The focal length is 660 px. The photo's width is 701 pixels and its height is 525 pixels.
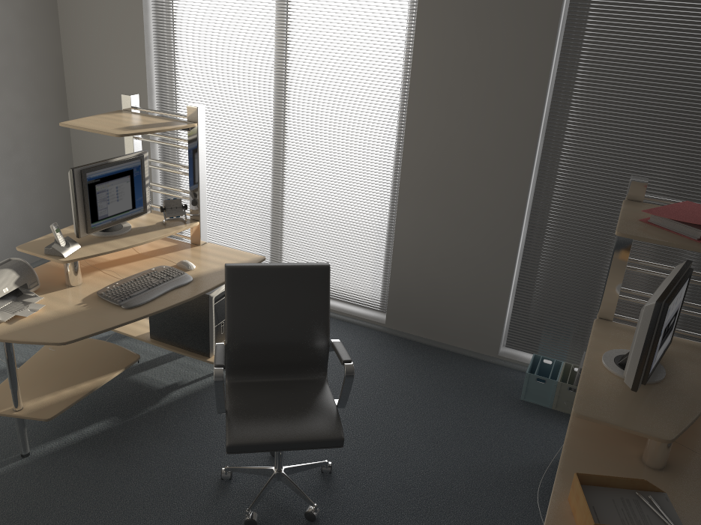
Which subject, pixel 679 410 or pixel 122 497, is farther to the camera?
pixel 122 497

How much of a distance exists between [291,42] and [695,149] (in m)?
2.55

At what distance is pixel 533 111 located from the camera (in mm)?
3763

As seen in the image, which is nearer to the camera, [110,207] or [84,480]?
[84,480]

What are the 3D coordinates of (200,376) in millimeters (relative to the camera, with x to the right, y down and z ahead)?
(-908, 689, 4017)

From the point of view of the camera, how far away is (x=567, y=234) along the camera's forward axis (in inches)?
157

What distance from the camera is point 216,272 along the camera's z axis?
12.0 ft

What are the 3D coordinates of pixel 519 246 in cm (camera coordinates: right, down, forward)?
(104, -10, 413)

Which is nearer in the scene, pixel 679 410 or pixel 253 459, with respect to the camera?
pixel 679 410

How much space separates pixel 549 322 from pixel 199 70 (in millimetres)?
3004

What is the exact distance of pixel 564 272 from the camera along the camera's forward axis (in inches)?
161

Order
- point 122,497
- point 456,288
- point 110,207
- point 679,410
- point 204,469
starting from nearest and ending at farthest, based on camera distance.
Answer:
point 679,410 → point 122,497 → point 204,469 → point 110,207 → point 456,288

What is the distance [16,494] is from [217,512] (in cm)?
93

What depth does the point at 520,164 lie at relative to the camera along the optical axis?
3.90 meters

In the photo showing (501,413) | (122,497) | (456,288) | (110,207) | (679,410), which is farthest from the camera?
(456,288)

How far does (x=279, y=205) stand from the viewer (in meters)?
4.78

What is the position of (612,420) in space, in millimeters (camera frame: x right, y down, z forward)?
(941, 567, 2401)

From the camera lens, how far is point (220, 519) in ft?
9.85

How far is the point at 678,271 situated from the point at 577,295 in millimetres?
1469

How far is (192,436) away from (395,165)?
2.07m

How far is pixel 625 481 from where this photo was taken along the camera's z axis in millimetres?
2192

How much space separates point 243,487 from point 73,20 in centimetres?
366

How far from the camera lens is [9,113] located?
473 centimetres
